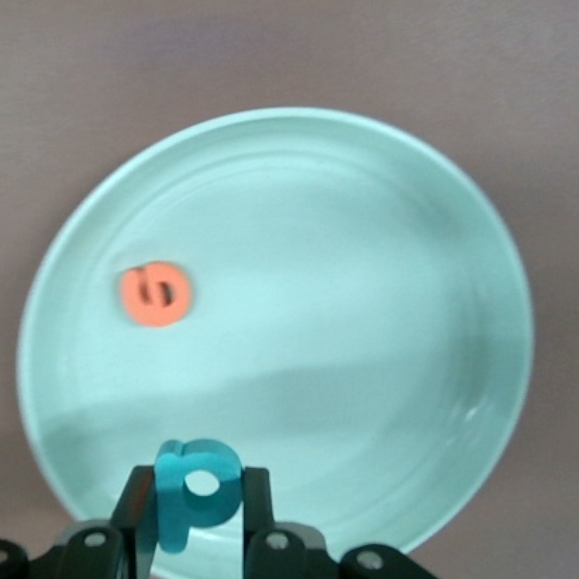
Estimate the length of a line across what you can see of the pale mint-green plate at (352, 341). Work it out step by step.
Physical size ≈ 19.3 cm
Edge pixels: (32, 288), (530, 361)
Apparent size = √((530 − 32)² + (361 − 288)²) = 503 px
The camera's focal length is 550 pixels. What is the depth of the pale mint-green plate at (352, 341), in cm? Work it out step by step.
Distance = focal length × physical size ÷ apparent size = 550 × 19.3 ÷ 503 = 21.1 cm
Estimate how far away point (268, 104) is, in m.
0.21
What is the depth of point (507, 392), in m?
0.22
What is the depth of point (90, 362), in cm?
21.5
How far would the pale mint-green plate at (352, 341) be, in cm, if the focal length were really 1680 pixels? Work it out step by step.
Distance = focal length × physical size ÷ apparent size = 1680 × 19.3 ÷ 503 = 64.5 cm
